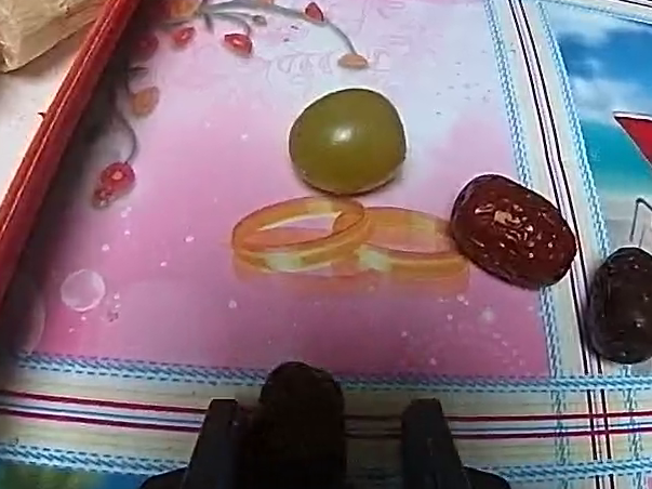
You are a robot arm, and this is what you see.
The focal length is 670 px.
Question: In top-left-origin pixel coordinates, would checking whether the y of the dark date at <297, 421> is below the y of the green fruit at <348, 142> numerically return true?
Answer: No

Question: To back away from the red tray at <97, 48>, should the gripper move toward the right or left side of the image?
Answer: Right

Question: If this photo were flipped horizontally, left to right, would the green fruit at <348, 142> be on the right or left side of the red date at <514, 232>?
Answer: Right

